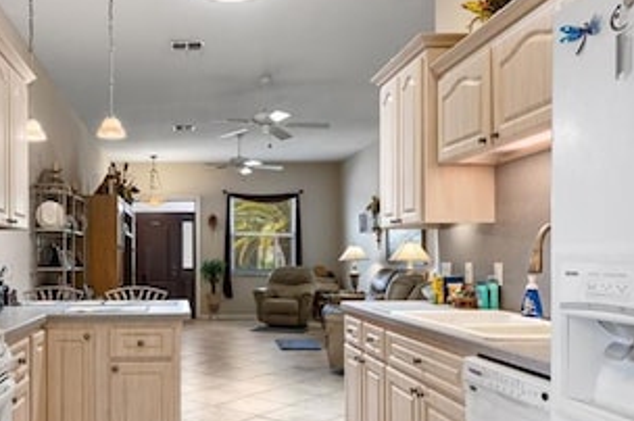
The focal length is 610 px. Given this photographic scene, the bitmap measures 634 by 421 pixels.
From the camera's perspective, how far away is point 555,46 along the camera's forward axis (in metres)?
1.70

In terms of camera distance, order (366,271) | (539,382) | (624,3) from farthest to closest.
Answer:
(366,271), (539,382), (624,3)

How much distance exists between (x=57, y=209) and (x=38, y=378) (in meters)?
2.57

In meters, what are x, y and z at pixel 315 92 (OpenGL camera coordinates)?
(-0.06, 1.25, -6.82)

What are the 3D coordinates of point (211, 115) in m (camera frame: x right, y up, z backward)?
(-1.32, 1.16, -7.50)

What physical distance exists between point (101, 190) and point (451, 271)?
4.72 meters

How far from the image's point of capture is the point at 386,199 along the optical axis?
4150 mm

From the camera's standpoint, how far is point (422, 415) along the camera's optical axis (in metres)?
2.64

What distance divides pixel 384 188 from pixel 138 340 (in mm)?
1988

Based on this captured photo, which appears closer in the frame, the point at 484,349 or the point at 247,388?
the point at 484,349

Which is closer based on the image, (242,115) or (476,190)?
(476,190)

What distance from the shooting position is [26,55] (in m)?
4.78

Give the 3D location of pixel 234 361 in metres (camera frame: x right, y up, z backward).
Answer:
(-0.93, -1.69, -6.67)

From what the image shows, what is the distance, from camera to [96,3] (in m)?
4.18

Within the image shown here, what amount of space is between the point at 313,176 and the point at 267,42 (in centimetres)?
631

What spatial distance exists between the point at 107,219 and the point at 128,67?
6.88ft

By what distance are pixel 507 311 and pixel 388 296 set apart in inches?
107

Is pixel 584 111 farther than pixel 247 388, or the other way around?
pixel 247 388

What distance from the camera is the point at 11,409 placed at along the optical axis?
2.14 m

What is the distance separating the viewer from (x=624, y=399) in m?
1.42

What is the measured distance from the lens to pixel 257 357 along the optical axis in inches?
275

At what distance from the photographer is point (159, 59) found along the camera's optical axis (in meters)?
5.39

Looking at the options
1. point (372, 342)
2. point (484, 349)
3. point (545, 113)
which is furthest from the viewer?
point (372, 342)
